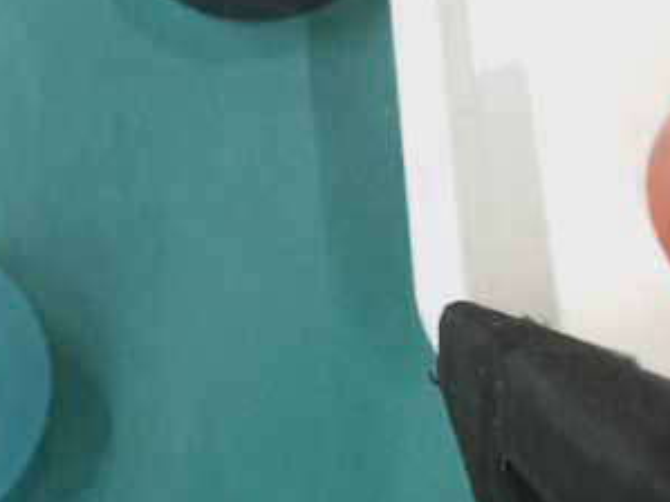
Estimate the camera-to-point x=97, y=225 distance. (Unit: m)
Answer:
about 0.331 metres
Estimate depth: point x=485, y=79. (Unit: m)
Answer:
about 0.359 metres
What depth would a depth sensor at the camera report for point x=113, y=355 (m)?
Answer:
about 0.318 metres
